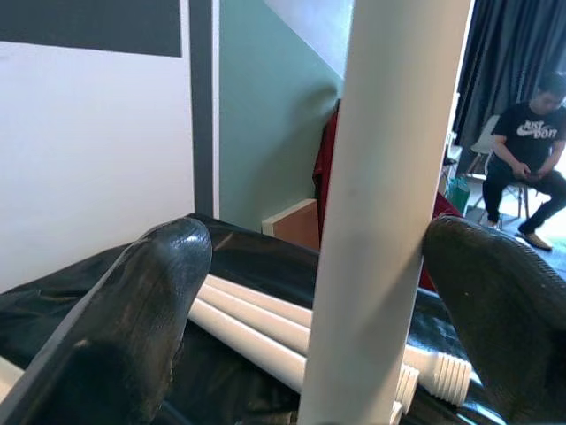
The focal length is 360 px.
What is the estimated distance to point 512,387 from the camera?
0.215 feet

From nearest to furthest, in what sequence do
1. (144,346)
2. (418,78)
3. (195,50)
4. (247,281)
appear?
1. (144,346)
2. (418,78)
3. (247,281)
4. (195,50)

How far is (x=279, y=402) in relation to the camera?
372mm

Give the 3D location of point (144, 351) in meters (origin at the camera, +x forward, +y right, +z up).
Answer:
(0.062, -0.026, -0.025)

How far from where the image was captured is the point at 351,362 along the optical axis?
9.8 cm

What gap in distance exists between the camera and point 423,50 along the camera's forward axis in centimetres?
8.4

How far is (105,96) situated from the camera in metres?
0.640

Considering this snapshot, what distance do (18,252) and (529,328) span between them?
693mm

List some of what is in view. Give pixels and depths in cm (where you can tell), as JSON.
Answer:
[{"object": "leg", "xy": [379, 213], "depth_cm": 9.2}, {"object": "seated person", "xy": [531, 168]}]

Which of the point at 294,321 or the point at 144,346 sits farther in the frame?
the point at 294,321

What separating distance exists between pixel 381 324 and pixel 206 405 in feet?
1.079

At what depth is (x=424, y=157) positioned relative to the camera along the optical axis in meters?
0.090

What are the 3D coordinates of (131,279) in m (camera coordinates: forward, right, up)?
(0.065, -0.029, -0.013)

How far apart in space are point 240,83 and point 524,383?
95.9cm

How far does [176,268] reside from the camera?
0.075m

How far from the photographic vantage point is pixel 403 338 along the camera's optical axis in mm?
101

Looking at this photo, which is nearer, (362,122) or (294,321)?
(362,122)

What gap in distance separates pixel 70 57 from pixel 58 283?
364mm
